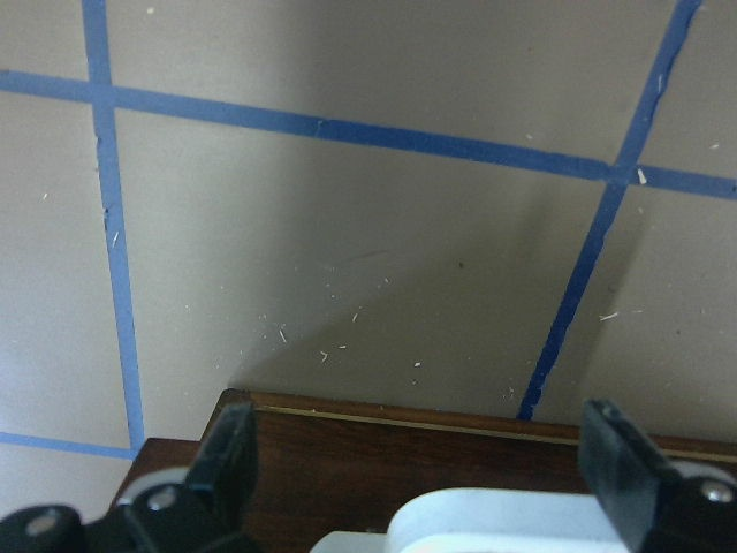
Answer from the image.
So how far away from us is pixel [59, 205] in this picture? roughly 26.8 centimeters
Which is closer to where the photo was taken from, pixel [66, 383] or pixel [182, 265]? pixel [182, 265]
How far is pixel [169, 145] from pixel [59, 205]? roughly 6.9 centimeters
